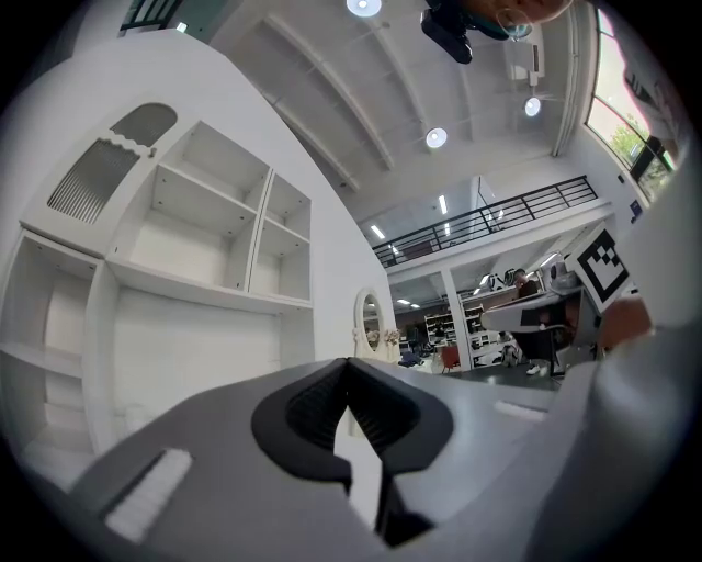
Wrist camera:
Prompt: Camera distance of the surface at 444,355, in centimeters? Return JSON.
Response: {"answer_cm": 383.7}

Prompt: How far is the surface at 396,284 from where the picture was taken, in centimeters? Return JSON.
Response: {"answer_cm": 464.8}

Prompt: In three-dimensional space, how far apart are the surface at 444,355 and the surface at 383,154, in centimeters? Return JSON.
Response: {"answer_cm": 627.6}

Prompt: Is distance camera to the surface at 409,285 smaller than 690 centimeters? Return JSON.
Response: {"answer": true}

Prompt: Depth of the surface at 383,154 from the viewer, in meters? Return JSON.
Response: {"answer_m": 4.541}

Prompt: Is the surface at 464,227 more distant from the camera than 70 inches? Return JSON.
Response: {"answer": true}

